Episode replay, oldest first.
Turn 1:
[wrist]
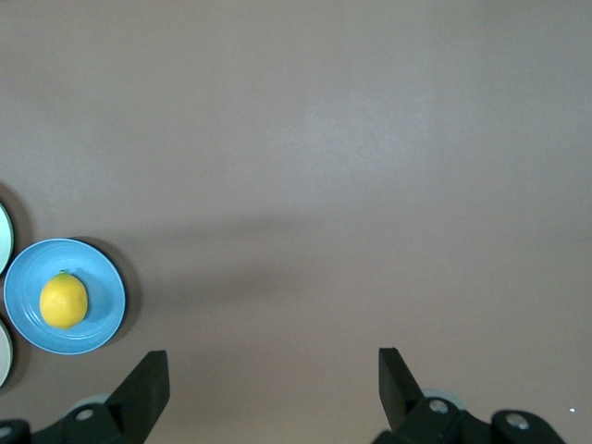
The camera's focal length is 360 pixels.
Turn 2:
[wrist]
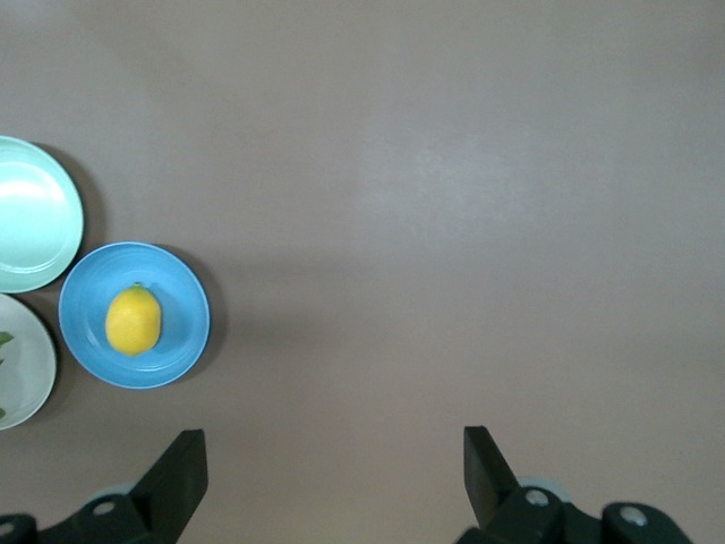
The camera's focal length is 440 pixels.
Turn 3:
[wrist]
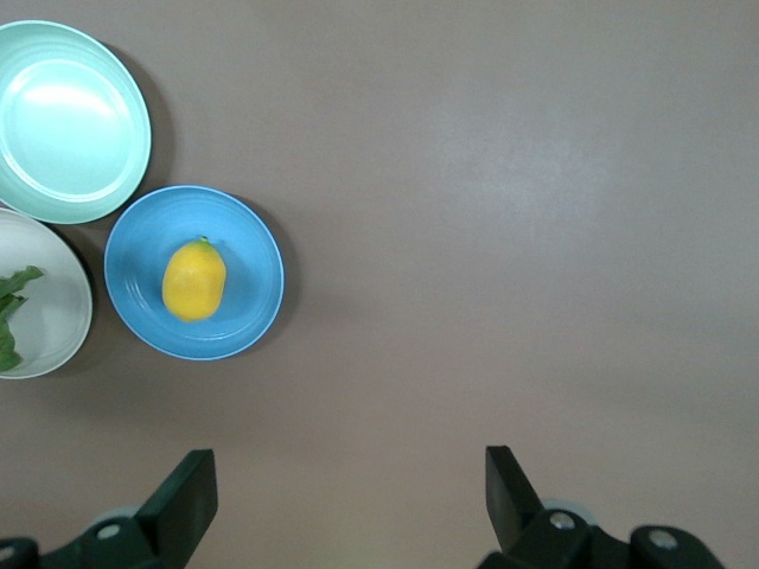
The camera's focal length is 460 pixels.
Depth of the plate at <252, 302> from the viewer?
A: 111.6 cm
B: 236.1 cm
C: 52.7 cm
C
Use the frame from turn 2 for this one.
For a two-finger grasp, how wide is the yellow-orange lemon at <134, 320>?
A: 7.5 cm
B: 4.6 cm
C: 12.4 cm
A
